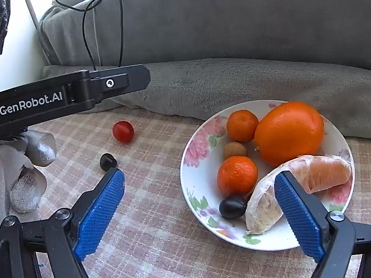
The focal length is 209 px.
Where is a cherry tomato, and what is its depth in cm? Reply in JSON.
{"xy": [123, 131], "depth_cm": 28.2}
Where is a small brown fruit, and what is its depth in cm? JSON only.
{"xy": [234, 150], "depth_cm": 21.7}
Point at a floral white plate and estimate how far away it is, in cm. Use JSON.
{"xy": [337, 139], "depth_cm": 18.9}
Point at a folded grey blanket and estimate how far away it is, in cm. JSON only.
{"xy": [264, 37], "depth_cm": 23.6}
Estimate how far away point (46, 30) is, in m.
0.352
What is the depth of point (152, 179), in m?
0.239
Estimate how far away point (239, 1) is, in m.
0.217
